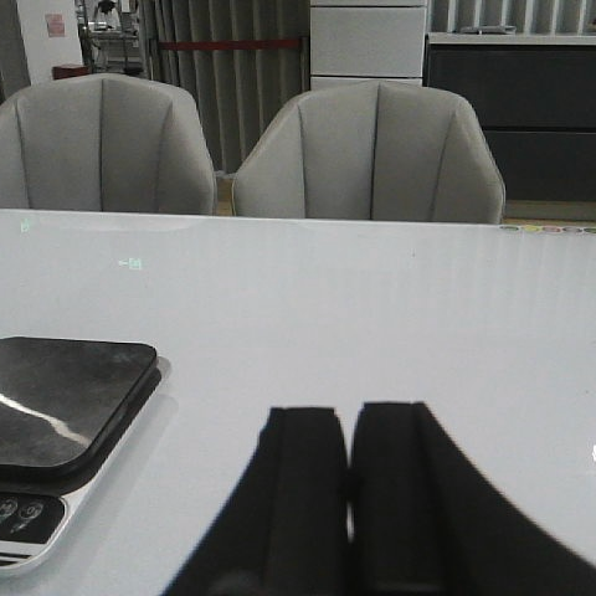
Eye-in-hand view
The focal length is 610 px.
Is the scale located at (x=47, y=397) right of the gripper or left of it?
Left.
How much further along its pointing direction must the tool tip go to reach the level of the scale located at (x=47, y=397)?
9.8 inches.
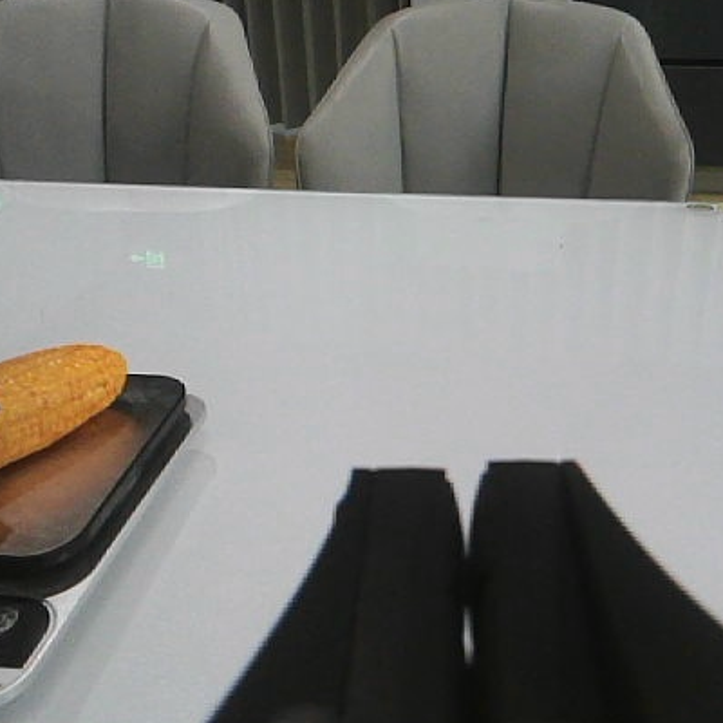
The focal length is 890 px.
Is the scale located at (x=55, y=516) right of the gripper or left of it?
Left.
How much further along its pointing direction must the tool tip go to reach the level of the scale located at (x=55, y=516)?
8.1 inches.
